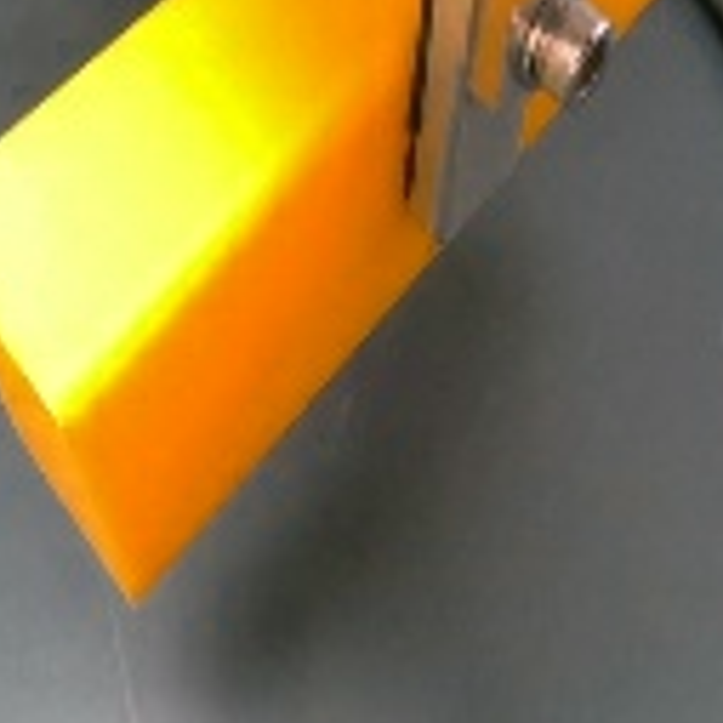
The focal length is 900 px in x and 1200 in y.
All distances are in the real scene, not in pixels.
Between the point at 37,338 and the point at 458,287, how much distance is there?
0.19 metres

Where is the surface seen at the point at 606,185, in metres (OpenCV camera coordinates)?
(0.082, -0.045, 0.303)

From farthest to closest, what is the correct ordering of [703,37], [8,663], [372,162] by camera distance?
[703,37], [8,663], [372,162]

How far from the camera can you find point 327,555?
0.25 m

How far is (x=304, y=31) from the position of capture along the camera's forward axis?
0.417ft

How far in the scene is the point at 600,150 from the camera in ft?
1.01

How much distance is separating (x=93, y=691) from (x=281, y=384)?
0.12 meters

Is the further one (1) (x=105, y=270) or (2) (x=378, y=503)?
(2) (x=378, y=503)

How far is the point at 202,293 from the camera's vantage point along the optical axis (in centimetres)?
11.4

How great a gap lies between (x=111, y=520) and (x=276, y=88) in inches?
2.00

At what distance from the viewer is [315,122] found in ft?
0.40

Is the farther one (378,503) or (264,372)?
(378,503)

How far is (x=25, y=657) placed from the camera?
0.23 m

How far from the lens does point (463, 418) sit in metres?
0.27

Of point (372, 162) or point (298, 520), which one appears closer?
point (372, 162)

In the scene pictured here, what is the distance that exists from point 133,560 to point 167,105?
0.05 m

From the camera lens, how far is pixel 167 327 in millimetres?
111

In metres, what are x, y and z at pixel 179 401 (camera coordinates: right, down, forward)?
(-0.025, 0.004, 0.122)

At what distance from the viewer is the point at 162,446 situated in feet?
0.41

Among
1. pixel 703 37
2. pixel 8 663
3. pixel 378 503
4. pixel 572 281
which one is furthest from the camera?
pixel 703 37

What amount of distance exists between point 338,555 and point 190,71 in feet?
0.47

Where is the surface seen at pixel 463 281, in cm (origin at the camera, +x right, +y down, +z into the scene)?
(3.2, -1.9, 28.5)
